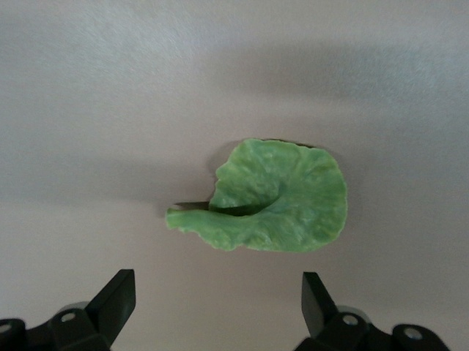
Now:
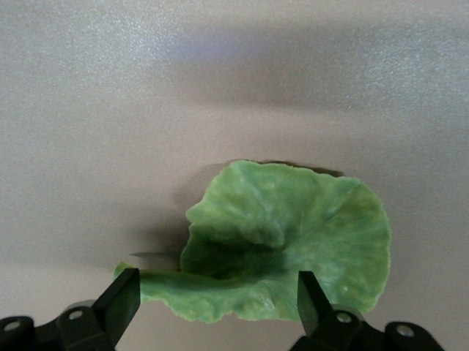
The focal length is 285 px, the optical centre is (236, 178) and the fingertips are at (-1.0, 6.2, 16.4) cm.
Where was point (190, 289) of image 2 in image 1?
[215, 224]
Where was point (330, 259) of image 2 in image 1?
[308, 207]
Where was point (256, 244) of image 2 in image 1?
[260, 194]
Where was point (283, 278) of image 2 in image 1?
[278, 219]
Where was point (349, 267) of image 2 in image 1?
[321, 212]
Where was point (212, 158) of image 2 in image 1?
[232, 136]
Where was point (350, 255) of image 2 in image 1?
[322, 204]
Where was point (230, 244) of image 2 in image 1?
[243, 193]
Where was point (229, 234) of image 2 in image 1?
[242, 186]
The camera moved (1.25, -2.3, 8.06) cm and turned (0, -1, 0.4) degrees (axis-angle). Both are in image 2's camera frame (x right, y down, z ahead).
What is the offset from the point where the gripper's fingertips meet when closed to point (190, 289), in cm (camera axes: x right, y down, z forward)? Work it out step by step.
In image 1: (215, 224)
Lens distortion: small
Without the rotation = (215, 224) rotated by (0, 1, -0.4) degrees = (220, 224)
Shift in y = 224 - 289 = -65 px
Pixels from centre = 224 - 178 = 46 px
Depth = (focal length * move down - pixels from centre * move ahead) / shift = (285 * (-2.3) - 46 * 8.06) / (-65) = (-655.5 - 370.76) / (-65) = -1026.26 / (-65) = 15.8 cm
Right of the camera = (x - centre x) * depth / focal length = (190 - 236) * 15.8 / 285 = -2.6 cm
Down from the camera = (y - centre y) * depth / focal length = (289 - 178) * 15.8 / 285 = 6.2 cm
From the fingertips = (right, down, depth) - fingertips = (-2.6, 6.2, 15.8) - (-1.0, 6.2, 16.4) = (-1.6, 0.0, -0.6) cm
Is that point where the fingertips would close? yes
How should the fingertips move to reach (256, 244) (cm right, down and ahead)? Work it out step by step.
In image 1: (260, 194)
Lens distortion: small
Without the rotation = (260, 194) rotated by (0, 1, -0.4) degrees = (265, 194)
Shift in y = 194 - 244 = -50 px
Pixels from centre = 194 - 178 = 16 px
Depth = (focal length * move down - pixels from centre * move ahead) / shift = (285 * (-2.3) - 16 * 8.06) / (-50) = (-655.5 - 128.96) / (-50) = -784.46 / (-50) = 15.7 cm
Right of the camera = (x - centre x) * depth / focal length = (256 - 236) * 15.7 / 285 = 1.1 cm
Down from the camera = (y - centre y) * depth / focal length = (244 - 178) * 15.7 / 285 = 3.6 cm
From the fingertips = (right, down, depth) - fingertips = (1.1, 3.6, 15.7) - (-1.0, 6.2, 16.4) = (2.1, -2.6, -0.7) cm
Is that point where the fingertips would close? no
